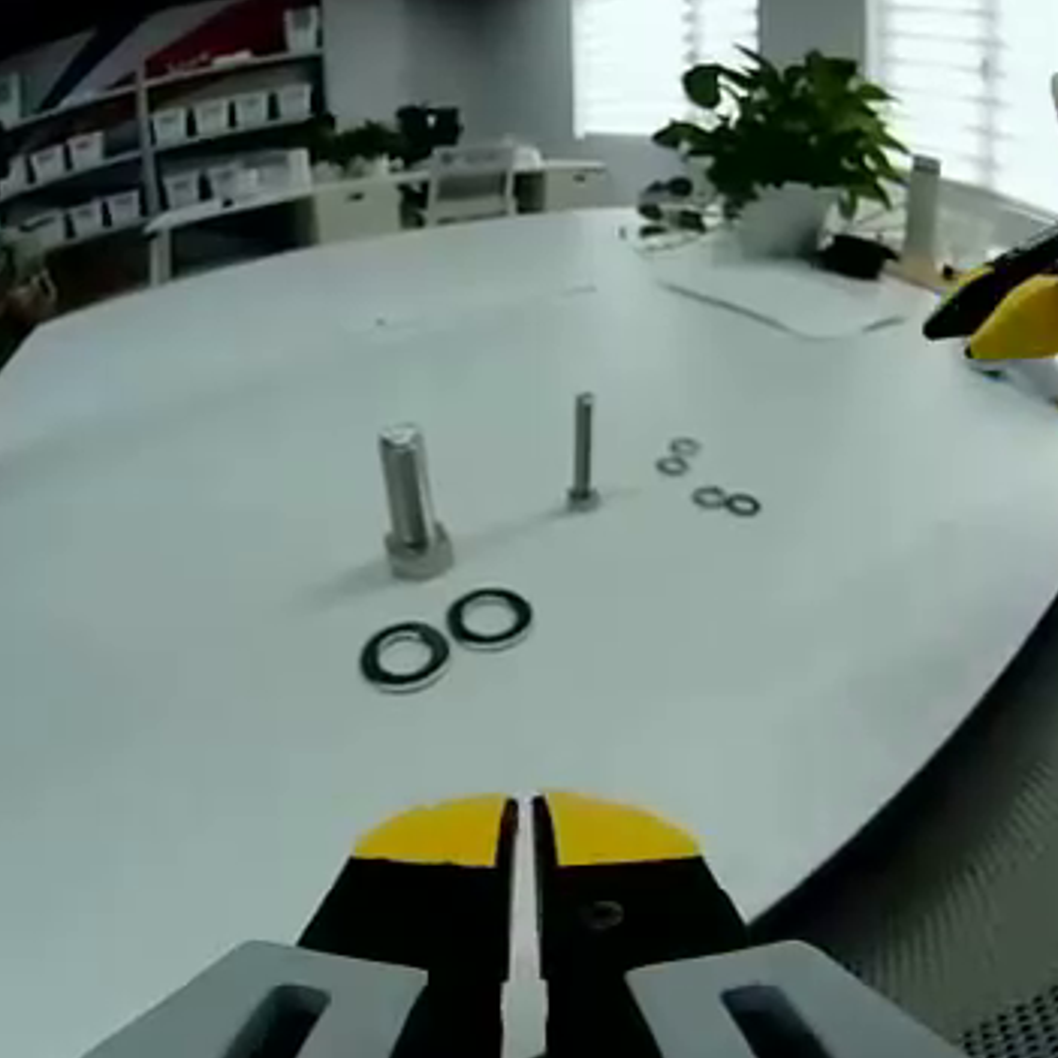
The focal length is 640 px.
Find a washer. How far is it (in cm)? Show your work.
Position in the image: (411, 631)
Opposite edges: (360, 657), (447, 657)
Apparent size = 447 - 360 = 87 px
Actual size ≈ 3.6 cm
Depth = focal length * actual size / apparent size = 640 * 3.6 / 87 = 26.5 cm
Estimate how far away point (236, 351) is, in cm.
58.9
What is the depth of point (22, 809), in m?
0.178
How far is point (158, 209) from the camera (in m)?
3.965
